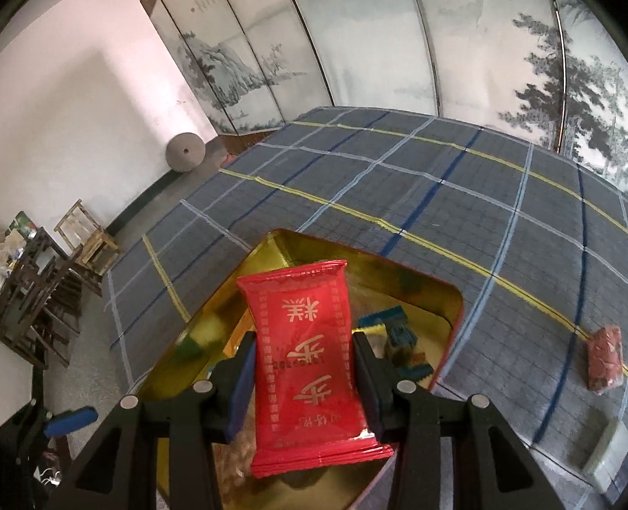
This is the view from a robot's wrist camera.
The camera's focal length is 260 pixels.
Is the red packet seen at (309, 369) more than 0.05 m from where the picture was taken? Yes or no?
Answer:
yes
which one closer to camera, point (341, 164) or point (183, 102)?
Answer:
point (341, 164)
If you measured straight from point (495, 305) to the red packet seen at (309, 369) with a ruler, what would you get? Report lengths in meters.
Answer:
0.169
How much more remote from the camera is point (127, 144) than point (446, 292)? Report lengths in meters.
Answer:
1.916
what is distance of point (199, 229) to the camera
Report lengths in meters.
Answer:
0.374
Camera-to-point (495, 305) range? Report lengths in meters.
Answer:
0.170
